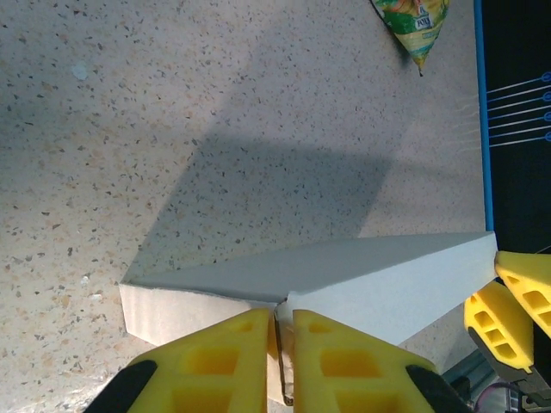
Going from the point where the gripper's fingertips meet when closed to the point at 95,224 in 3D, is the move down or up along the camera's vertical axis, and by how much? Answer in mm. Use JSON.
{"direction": "up", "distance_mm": 24}

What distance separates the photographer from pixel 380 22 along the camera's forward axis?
15.31 inches

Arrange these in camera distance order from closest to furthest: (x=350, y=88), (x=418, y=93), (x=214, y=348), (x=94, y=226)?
1. (x=214, y=348)
2. (x=94, y=226)
3. (x=350, y=88)
4. (x=418, y=93)

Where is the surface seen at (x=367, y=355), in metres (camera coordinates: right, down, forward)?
(0.019, 0.031, 0.068)

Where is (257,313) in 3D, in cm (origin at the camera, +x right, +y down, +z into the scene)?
(-0.4, 2.7, 8.5)

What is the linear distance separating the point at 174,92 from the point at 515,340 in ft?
0.888

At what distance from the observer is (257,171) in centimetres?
25.4

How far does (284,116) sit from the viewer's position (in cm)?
27.6

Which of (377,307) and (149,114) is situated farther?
(149,114)

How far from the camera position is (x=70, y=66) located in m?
0.173

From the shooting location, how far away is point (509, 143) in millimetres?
642

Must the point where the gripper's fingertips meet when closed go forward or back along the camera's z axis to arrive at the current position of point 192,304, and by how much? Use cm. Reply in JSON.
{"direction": "forward", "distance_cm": 3.3}

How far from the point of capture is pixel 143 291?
0.162 meters

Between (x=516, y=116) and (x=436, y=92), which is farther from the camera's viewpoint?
(x=516, y=116)

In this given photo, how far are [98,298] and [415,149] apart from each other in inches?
15.49

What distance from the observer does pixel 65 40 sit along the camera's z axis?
6.79 inches

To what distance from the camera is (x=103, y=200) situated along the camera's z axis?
0.181 m

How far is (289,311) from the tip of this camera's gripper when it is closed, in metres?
0.005

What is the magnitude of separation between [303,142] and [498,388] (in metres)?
0.383

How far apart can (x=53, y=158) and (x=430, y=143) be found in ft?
1.454

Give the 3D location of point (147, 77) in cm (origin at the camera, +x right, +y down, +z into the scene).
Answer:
(-7.7, -7.7, 20.1)

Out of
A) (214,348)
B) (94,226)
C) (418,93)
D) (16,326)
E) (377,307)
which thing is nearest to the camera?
(214,348)

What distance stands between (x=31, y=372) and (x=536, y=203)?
750 millimetres

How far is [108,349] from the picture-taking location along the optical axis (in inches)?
7.00

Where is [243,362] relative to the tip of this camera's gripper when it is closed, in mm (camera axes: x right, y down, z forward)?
(-7, -4, -29)

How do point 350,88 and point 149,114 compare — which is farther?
point 350,88

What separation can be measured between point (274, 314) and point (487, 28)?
0.829 m
